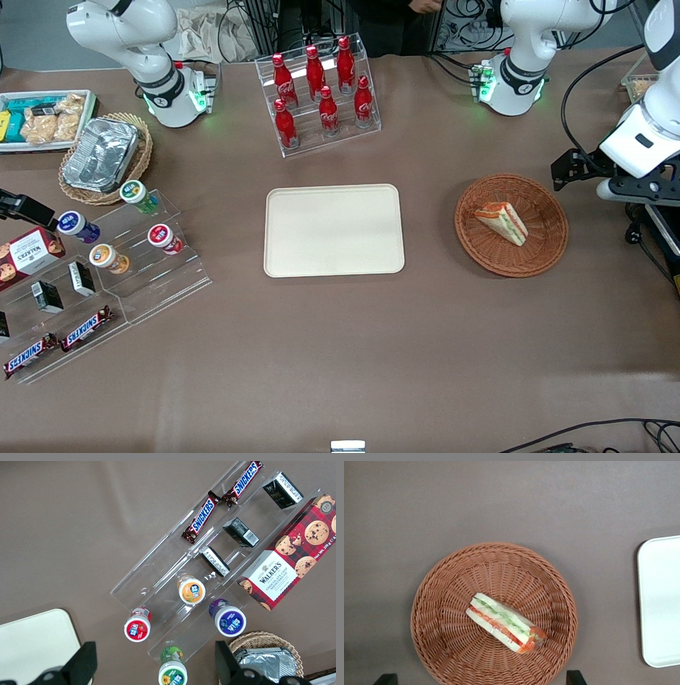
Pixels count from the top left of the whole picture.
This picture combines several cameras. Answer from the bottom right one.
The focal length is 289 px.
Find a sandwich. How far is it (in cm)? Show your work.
Pixel: (506, 623)
Opposite edges: (494, 637), (514, 611)
Size in pixels = √((514 - 494)² + (637 - 611)²) = 33 px
Actual size ≈ 5.2 cm
Depth = focal length · actual size / size in pixels = 289 · 5.2 / 33 = 45.5 cm
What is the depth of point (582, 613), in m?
0.57
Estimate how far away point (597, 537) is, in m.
0.55
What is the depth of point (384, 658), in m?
0.56
